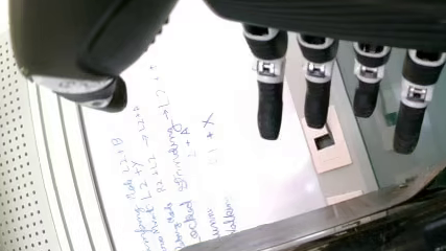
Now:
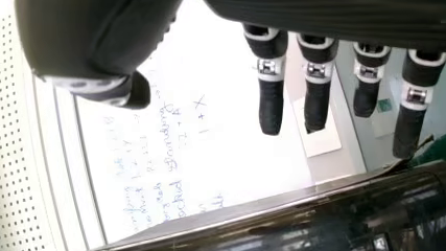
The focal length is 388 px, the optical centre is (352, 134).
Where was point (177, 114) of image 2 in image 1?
[185, 134]
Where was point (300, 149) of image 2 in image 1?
[309, 164]
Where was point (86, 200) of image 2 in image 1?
[97, 222]
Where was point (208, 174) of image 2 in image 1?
[219, 192]
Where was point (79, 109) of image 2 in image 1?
[87, 131]
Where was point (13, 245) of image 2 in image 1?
out of view
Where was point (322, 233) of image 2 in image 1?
out of view
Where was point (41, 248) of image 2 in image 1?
out of view
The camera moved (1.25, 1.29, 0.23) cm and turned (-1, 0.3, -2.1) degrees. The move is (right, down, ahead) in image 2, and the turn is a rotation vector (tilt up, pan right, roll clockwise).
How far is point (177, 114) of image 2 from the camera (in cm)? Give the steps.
In image 1: (185, 134)
Lens distortion: too large to triangulate
Depth by eye: about 67.0 cm
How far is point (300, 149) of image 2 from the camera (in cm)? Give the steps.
In image 1: (309, 164)
Lens distortion: small
Corrected for the turn = (309, 164) rotated by (1, -0.3, 2.1) degrees = (306, 156)
Parallax in y = 156 - 149 = 7 px, too small to triangulate
Depth by eye: about 69.9 cm
